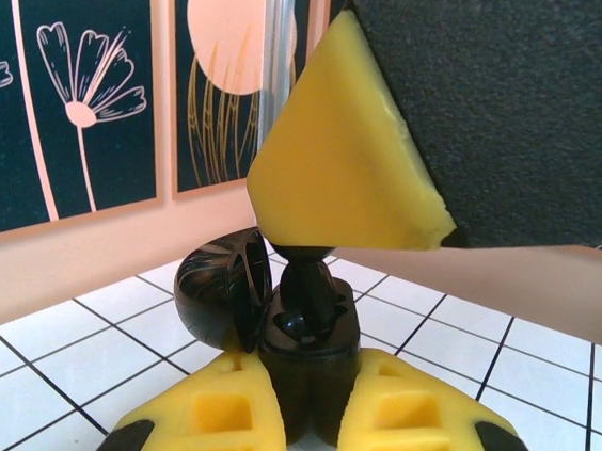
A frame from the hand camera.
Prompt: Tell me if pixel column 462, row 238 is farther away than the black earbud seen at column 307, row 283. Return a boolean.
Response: false

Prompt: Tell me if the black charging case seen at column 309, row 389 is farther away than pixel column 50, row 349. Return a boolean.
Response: false

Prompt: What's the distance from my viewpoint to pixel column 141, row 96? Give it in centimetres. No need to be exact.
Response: Somewhere near 61 cm.

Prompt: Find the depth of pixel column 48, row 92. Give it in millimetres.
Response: Somewhere near 502 mm.

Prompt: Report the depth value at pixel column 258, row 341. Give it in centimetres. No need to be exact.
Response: Estimated at 9 cm.

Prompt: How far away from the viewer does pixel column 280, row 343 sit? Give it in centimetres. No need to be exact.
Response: Estimated at 9 cm.

